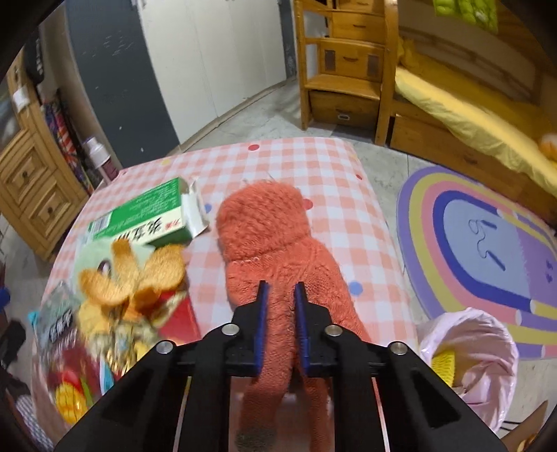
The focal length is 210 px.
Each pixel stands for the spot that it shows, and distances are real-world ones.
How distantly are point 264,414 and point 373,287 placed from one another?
0.368 ft

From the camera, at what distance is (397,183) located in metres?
0.812

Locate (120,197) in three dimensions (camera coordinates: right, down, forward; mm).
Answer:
(-235, -57, 247)

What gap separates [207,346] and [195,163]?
25.6 cm

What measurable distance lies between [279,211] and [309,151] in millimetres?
137

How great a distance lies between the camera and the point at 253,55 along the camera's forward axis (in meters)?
1.283

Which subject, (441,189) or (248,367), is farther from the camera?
(441,189)

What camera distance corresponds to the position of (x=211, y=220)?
195 millimetres

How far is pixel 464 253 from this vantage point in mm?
576

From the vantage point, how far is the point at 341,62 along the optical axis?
962 mm

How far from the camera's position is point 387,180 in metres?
0.826

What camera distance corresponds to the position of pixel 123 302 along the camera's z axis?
0.403ft

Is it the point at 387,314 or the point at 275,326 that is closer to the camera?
the point at 275,326

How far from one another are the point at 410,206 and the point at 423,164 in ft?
1.215

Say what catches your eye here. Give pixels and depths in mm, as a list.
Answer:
- orange glove (274, 239): 145 mm

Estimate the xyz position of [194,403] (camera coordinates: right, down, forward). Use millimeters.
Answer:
(-24, 45, 42)

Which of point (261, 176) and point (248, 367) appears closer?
point (248, 367)

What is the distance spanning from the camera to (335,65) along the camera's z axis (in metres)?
0.996
